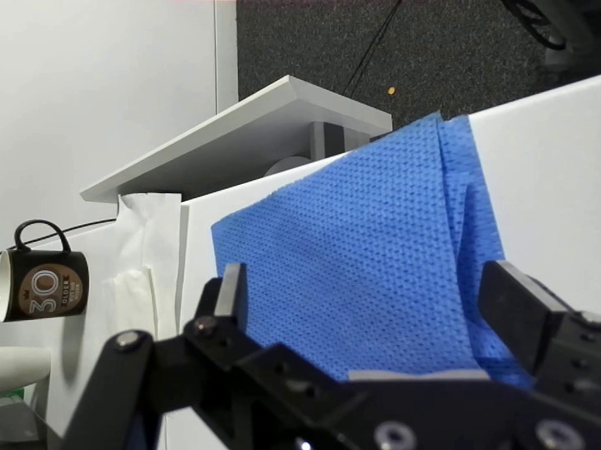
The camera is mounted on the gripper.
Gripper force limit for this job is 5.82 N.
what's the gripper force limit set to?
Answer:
The gripper force limit is 5.82 N.
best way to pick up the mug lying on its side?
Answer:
Grip it gently by the handle.
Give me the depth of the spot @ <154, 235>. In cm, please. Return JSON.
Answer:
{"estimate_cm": 39.8}
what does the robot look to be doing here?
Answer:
It looks like it's working with the cloth on the table, maybe folding it or picking it up.
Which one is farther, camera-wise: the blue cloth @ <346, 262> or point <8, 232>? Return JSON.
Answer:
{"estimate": "point <8, 232>"}
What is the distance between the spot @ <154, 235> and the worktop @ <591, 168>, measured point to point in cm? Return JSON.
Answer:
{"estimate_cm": 34.0}
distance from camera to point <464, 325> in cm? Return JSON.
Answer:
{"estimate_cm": 17.0}
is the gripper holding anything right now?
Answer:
No, the jaws are open and nothing is gripped between them.
